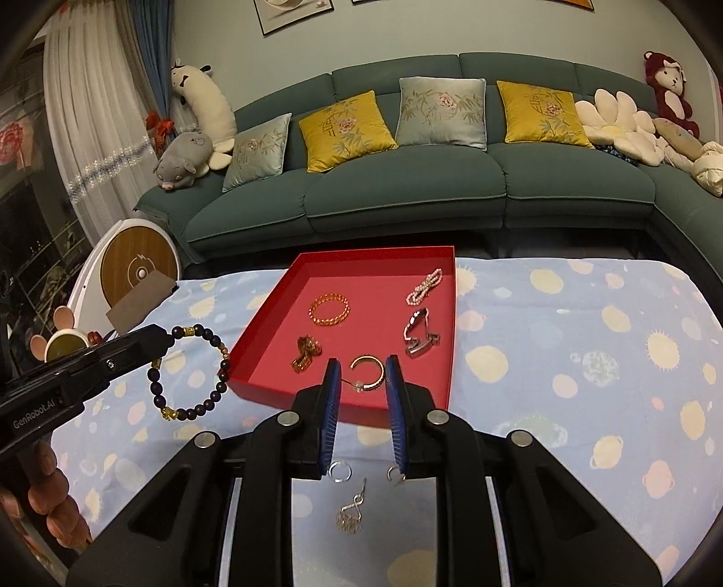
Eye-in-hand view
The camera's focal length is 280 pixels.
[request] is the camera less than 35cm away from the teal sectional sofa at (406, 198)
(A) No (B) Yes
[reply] (A) No
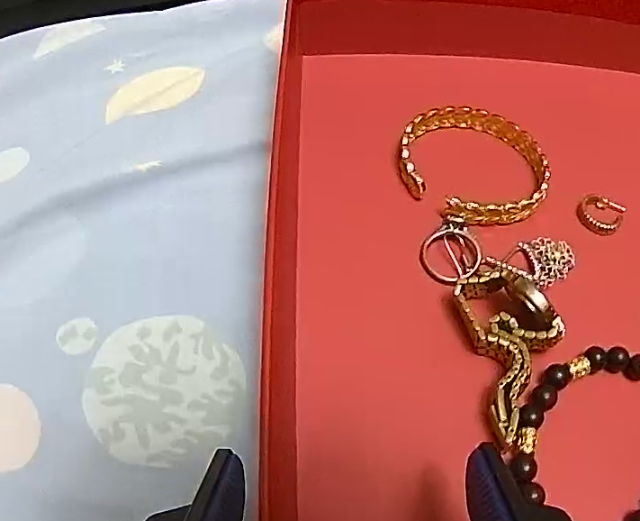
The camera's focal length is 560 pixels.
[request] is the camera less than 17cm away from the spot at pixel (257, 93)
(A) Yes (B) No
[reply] (B) No
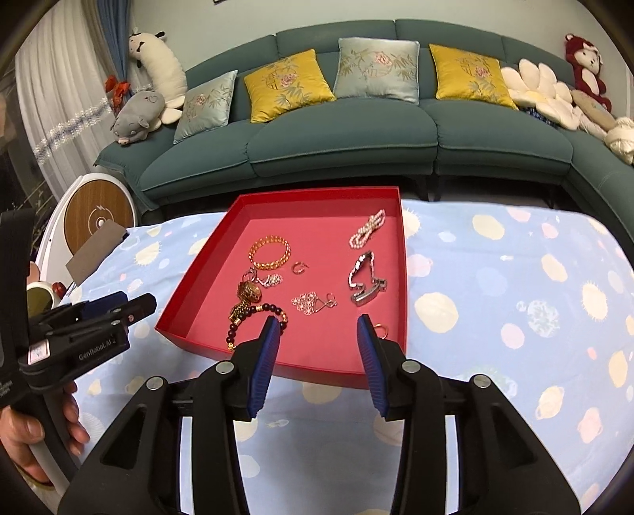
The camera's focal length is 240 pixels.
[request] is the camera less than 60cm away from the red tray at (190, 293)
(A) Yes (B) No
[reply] (A) Yes
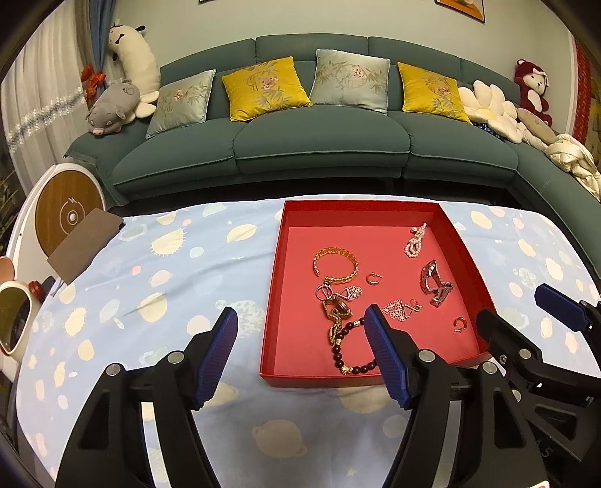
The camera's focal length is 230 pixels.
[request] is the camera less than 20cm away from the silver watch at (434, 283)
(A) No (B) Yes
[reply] (A) No
